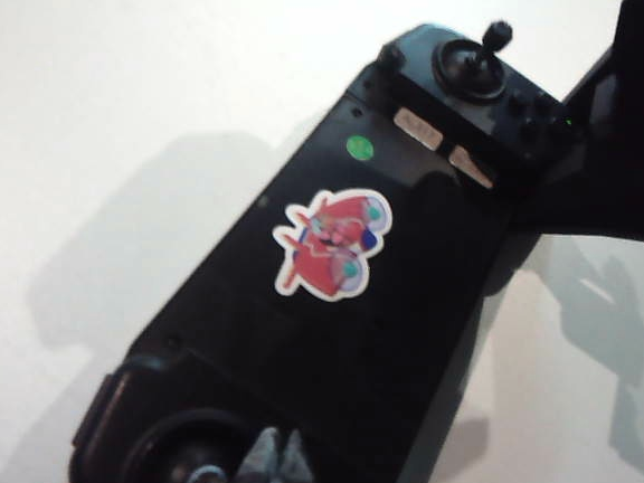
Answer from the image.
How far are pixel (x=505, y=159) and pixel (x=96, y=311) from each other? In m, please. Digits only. 0.156
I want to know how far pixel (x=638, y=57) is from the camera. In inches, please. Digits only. 5.7
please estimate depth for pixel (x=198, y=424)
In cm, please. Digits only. 12.8
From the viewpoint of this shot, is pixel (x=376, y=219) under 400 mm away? Yep.
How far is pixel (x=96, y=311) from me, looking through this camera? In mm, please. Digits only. 164
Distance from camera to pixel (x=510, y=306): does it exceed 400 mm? Nope.
